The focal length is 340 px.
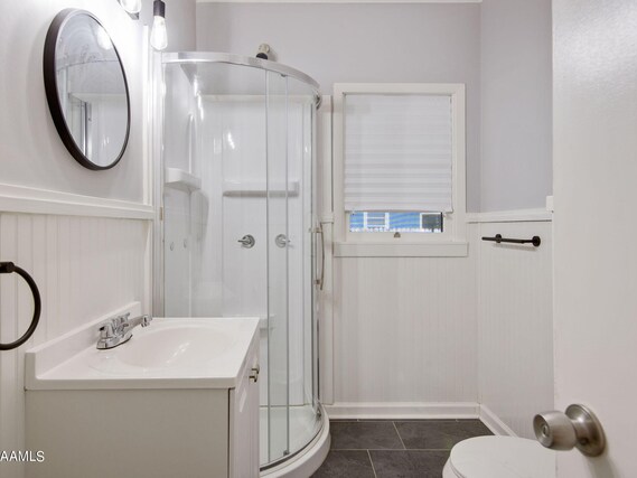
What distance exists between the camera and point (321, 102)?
6.82 ft

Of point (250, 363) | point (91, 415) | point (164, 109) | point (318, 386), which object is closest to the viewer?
point (91, 415)

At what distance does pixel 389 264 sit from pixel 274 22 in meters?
1.66

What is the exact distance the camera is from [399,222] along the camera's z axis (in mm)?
2247

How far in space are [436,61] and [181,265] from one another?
6.43 feet

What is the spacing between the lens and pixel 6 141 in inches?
28.1

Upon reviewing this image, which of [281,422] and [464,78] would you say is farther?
[464,78]

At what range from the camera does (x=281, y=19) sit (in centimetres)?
212

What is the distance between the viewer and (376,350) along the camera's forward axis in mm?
2165

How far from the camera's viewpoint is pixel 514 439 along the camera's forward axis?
1283 millimetres

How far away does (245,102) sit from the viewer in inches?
65.5

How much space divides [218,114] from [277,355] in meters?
1.24

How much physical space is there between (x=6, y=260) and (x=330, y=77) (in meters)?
1.94

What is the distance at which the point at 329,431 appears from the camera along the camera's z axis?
1.92m

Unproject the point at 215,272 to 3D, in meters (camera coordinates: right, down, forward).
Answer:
(-0.51, 0.17, 1.68)

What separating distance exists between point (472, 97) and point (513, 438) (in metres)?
1.88

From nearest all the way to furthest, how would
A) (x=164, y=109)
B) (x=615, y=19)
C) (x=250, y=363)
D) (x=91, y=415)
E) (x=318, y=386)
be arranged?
(x=615, y=19)
(x=91, y=415)
(x=250, y=363)
(x=164, y=109)
(x=318, y=386)

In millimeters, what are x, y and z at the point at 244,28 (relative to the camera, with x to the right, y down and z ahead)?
(-460, -1299, 2102)

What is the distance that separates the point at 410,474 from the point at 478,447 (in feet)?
1.99

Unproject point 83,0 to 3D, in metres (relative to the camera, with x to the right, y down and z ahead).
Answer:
(-0.69, -0.70, 0.98)

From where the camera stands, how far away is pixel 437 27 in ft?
7.19

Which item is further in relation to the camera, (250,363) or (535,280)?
(535,280)

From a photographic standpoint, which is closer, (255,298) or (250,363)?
(250,363)
